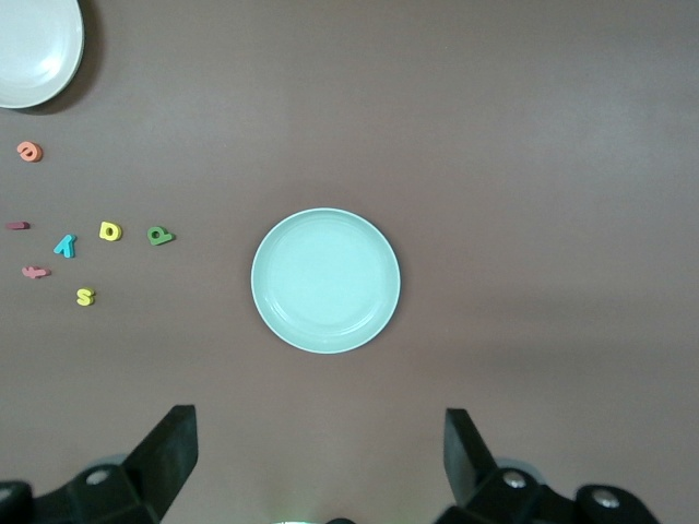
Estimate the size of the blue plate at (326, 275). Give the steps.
Physical size: about 19.8 cm
Edge pixels: (251, 281), (399, 281)
Size in the image = 399 - 251 = 148 px
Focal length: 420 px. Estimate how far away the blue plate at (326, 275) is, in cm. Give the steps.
Depth = focal length * physical size / size in the image = 420 * 19.8 / 148 = 56.2 cm
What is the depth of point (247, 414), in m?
0.63
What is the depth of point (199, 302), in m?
0.60
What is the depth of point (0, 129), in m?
0.57
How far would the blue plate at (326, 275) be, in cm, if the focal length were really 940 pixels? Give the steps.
Depth = focal length * physical size / size in the image = 940 * 19.8 / 148 = 125.8 cm
